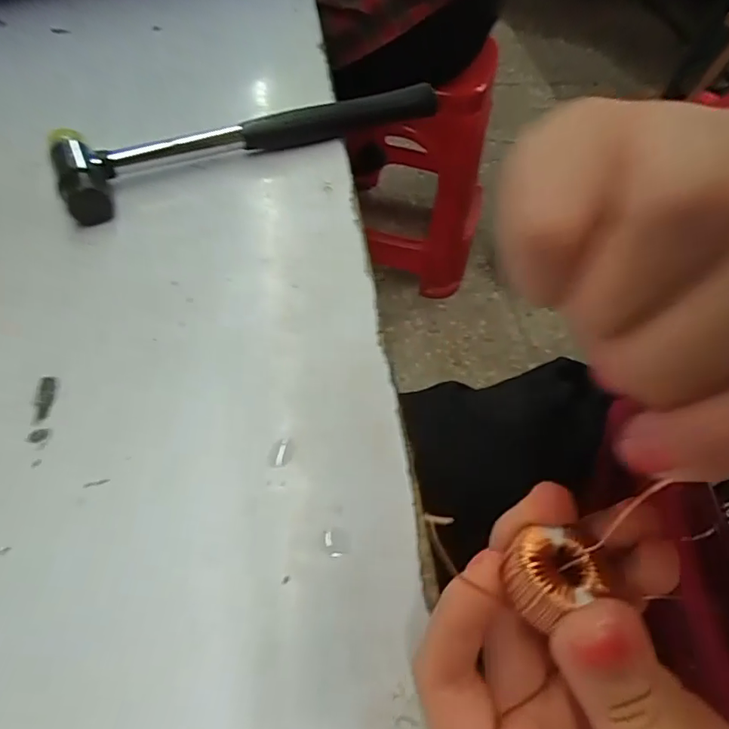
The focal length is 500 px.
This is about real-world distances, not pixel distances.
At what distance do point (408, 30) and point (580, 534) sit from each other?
863 millimetres

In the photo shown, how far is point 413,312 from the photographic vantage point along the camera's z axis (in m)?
1.178

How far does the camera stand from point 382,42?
78.1cm

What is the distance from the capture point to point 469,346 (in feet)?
3.757

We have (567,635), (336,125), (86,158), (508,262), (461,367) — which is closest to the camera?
(567,635)

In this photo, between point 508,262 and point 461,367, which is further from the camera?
point 508,262

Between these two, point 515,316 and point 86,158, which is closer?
point 86,158

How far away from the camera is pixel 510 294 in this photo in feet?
4.053

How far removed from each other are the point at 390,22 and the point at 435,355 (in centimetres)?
62.7

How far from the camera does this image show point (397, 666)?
16.6cm

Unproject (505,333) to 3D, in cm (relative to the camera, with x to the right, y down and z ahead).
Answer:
(32.9, -7.3, 117.2)

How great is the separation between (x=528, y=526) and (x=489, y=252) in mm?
1259

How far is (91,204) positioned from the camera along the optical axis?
264 millimetres

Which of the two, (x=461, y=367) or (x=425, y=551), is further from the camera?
(x=461, y=367)

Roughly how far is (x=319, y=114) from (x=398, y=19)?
1.876 ft

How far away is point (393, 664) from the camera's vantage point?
0.166 meters

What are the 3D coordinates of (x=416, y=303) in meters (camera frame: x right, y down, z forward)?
(0.124, -0.144, 1.192)

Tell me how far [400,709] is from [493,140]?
162.4 centimetres

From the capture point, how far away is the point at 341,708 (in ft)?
0.520

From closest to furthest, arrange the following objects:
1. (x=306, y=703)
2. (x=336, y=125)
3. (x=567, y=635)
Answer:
1. (x=567, y=635)
2. (x=306, y=703)
3. (x=336, y=125)

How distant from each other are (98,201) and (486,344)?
0.983 metres

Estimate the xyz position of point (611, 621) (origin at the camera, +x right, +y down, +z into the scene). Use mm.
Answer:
(54, 56, 109)

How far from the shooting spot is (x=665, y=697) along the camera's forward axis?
11.6 cm
